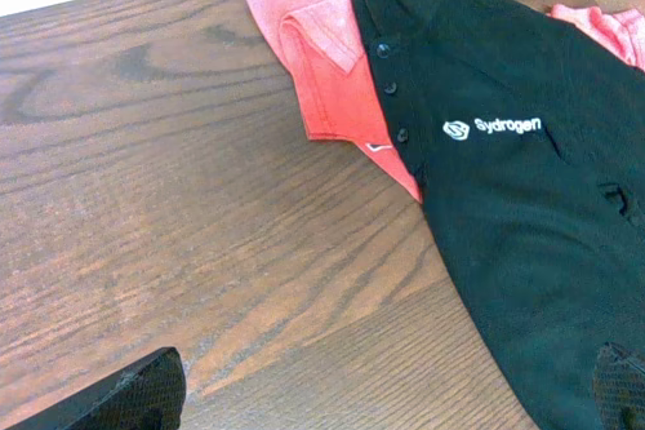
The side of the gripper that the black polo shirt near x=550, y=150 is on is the right.
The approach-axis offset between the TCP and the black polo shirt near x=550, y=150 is 281 mm.
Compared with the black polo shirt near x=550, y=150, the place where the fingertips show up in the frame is lower.
